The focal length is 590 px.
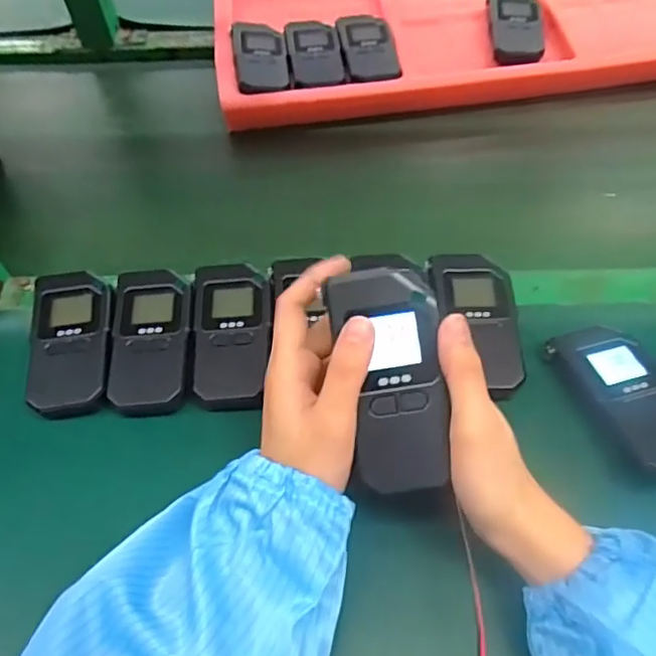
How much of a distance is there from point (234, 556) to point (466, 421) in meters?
0.14

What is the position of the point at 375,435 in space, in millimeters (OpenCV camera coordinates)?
(25, 57, 310)

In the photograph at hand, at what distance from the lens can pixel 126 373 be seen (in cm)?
40.8

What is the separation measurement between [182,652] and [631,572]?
0.669ft

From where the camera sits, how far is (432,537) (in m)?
0.35

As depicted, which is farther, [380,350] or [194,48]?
[194,48]

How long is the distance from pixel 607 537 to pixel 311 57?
53.6cm

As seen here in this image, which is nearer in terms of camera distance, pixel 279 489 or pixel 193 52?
pixel 279 489

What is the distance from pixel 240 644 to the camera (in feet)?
0.89

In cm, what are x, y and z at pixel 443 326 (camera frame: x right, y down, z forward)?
(5.9, -0.1, 30.3)

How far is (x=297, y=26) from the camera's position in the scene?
653 millimetres

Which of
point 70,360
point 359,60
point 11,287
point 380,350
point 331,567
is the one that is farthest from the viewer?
point 359,60

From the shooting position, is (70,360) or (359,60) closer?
(70,360)

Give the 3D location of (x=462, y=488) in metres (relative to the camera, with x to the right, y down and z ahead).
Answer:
(0.069, 0.083, 0.303)

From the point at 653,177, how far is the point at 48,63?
2.728ft

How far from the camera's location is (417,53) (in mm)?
634

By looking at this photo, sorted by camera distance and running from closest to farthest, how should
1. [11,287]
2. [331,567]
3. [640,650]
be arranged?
[640,650] → [331,567] → [11,287]

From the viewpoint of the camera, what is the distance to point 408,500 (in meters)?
0.36

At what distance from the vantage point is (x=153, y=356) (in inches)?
16.25

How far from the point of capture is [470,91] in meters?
0.63

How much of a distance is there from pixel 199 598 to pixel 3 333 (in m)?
0.29

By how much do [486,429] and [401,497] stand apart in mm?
91

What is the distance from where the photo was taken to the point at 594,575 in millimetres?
272
